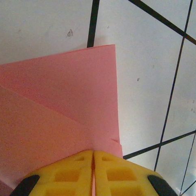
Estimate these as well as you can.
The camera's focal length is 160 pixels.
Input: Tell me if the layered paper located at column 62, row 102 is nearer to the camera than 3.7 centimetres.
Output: no
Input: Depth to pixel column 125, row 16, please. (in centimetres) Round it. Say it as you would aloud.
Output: nine centimetres
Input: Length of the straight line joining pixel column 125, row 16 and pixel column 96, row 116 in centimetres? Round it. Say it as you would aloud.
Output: six centimetres
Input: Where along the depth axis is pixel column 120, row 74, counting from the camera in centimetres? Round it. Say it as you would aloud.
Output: ten centimetres
